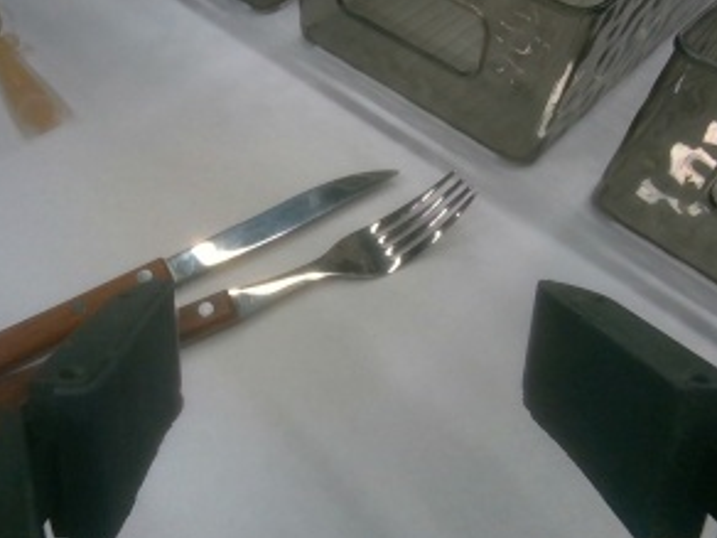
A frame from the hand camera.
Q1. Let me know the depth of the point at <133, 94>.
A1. about 27.3 centimetres

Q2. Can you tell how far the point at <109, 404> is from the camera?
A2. about 6.6 centimetres

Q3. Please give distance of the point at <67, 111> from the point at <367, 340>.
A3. about 19.9 centimetres

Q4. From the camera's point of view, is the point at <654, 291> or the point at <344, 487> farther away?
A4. the point at <654, 291>

